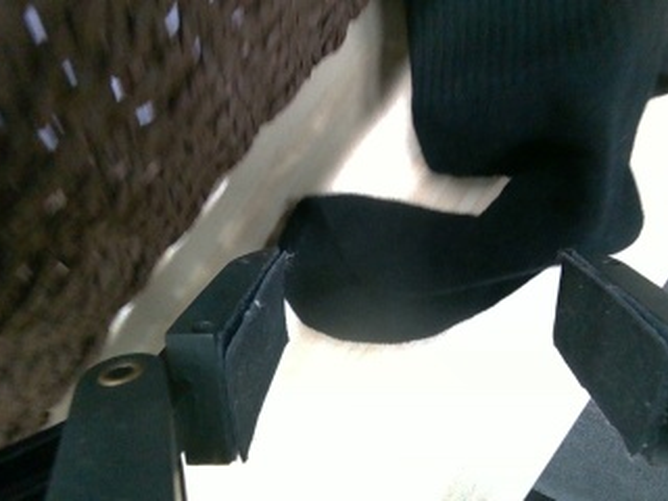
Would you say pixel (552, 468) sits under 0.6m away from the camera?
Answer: yes
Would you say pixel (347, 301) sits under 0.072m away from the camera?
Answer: no
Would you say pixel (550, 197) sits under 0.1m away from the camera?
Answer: no
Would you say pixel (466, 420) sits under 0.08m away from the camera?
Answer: no
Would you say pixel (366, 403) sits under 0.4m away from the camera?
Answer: yes
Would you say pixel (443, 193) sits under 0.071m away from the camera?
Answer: no
